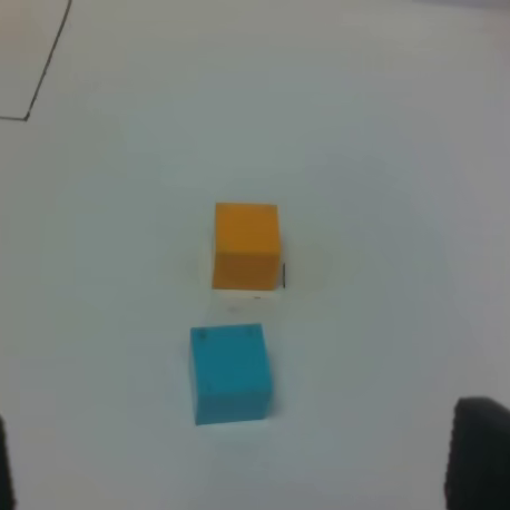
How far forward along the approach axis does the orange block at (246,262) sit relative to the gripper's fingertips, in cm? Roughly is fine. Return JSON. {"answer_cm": 29}
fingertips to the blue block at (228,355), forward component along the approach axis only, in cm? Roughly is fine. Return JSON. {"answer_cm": 22}
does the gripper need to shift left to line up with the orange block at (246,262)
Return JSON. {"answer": false}
